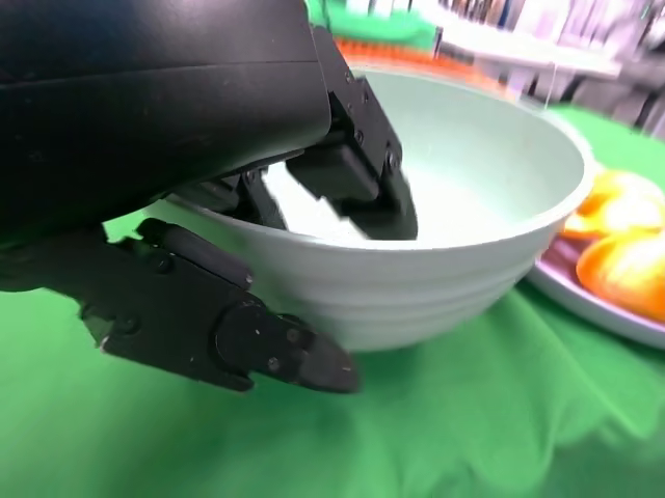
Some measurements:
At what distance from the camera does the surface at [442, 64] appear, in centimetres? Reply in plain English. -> In this image, the depth of the surface at [442, 64] is roughly 44.0 centimetres.
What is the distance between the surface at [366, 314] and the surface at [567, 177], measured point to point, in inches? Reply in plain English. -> The real-world distance between the surface at [366, 314] and the surface at [567, 177] is approximately 4.9 inches.
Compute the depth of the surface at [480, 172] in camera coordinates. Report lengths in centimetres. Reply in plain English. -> The z-distance from the camera to the surface at [480, 172] is 26.1 centimetres.
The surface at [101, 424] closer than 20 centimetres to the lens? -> yes
